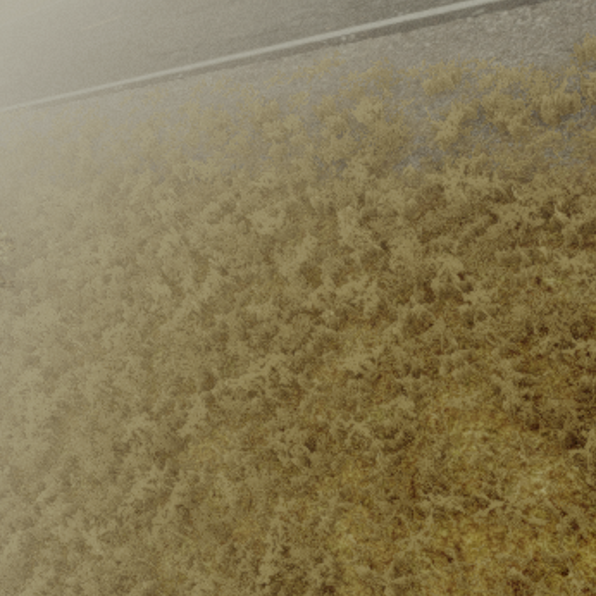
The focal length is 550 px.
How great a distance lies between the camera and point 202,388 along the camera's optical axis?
334 inches

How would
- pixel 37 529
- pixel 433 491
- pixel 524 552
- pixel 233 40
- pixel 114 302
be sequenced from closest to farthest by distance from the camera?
pixel 524 552, pixel 433 491, pixel 37 529, pixel 114 302, pixel 233 40

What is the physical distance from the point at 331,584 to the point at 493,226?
4.72m

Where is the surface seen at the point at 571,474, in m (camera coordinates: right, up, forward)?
(2.71, -1.81, 6.27)

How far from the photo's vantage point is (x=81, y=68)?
17.5 m

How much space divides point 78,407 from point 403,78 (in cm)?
841

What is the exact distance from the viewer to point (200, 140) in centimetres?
1235

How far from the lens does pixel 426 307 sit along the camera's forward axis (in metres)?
7.78

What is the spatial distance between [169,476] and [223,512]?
1.00 metres

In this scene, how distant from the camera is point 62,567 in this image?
25.6 feet

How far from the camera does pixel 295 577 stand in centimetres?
649

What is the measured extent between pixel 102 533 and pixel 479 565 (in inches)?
188

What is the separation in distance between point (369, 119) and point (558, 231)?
3.52 metres

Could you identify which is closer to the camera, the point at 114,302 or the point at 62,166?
the point at 114,302

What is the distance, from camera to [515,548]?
19.9 feet

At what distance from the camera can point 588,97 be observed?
8643 mm

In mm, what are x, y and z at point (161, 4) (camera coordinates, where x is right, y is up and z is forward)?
(-4468, 9451, 17185)

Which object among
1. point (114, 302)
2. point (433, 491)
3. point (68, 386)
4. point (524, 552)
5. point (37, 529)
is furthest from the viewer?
point (114, 302)

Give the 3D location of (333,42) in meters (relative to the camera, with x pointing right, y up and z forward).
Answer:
(0.64, 5.44, 12.03)

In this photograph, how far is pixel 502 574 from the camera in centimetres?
598

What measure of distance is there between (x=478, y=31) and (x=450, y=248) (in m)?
4.67

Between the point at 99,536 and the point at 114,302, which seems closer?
the point at 99,536

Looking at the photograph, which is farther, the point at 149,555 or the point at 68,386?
the point at 68,386
